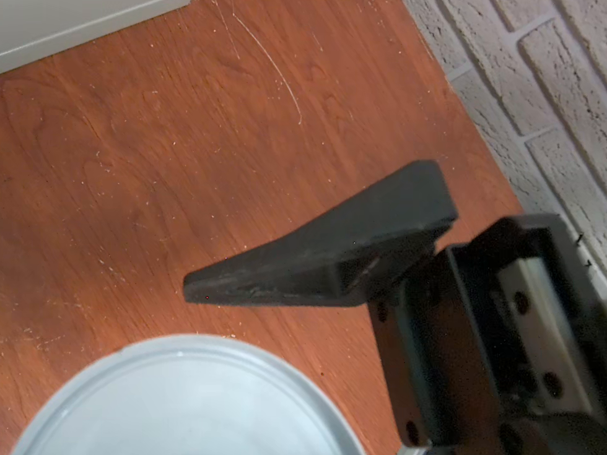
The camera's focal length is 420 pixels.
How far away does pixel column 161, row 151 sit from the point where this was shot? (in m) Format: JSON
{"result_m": 0.317}
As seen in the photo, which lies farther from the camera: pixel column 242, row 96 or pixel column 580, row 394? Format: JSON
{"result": "pixel column 242, row 96"}
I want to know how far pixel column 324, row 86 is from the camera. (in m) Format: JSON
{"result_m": 0.454}
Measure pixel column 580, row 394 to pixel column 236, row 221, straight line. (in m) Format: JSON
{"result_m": 0.261}
